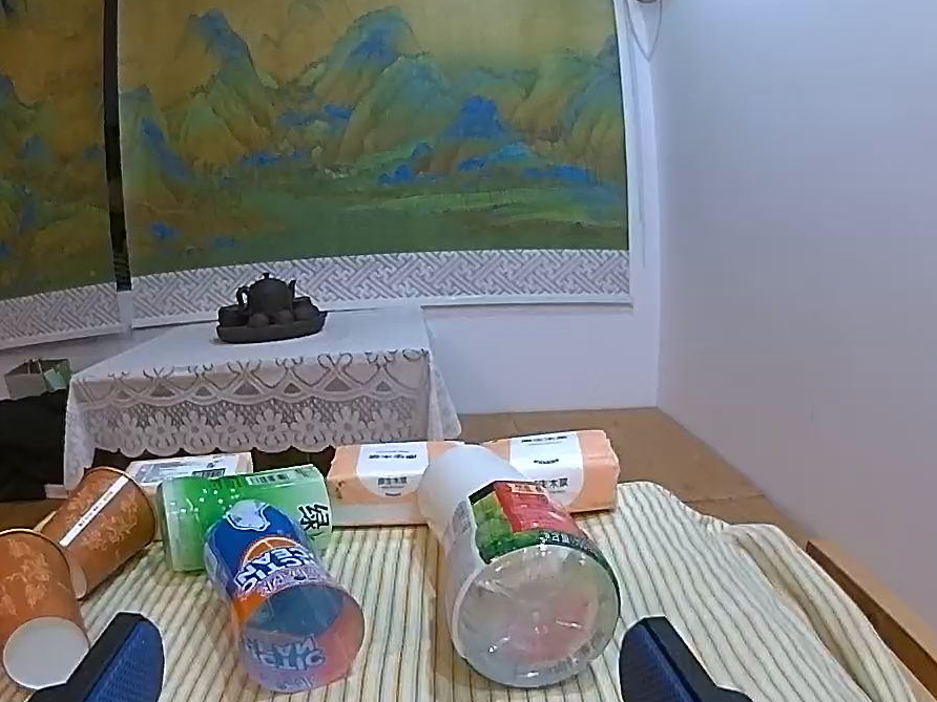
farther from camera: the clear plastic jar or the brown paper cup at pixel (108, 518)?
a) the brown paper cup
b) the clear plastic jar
a
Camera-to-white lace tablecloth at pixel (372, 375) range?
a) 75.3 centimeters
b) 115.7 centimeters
b
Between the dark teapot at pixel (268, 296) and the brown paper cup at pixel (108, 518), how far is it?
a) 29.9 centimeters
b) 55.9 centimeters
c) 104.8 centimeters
c
